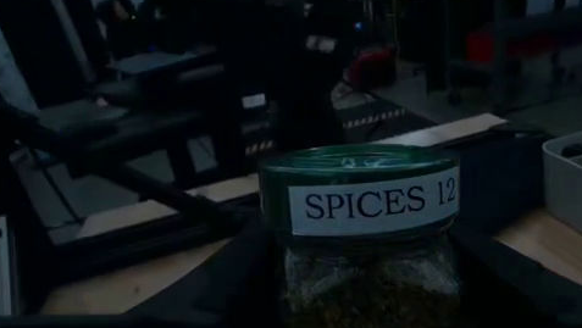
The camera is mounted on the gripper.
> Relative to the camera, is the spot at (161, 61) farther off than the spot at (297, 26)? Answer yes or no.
Yes
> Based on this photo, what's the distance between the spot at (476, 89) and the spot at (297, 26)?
About 3238 millimeters
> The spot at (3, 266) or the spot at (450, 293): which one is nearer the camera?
The spot at (450, 293)
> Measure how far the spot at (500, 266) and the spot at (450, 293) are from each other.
About 11 millimeters
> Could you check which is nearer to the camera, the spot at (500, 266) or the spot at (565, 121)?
The spot at (500, 266)
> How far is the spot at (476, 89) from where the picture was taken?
About 3131 millimeters
